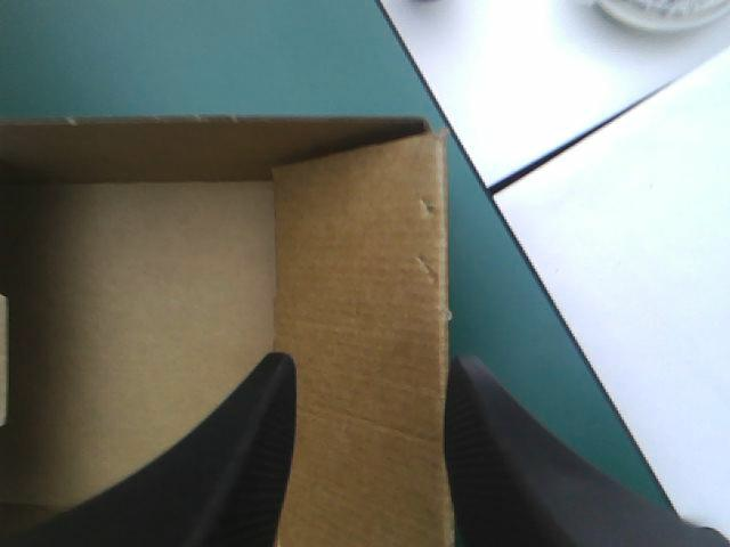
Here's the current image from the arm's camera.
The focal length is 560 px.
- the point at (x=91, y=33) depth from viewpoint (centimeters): 31.8
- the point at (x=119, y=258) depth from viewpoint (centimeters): 31.0
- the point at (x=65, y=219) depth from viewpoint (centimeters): 31.4
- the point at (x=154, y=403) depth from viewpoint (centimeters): 30.5
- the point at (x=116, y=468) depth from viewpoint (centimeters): 30.6
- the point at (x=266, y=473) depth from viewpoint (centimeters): 9.4
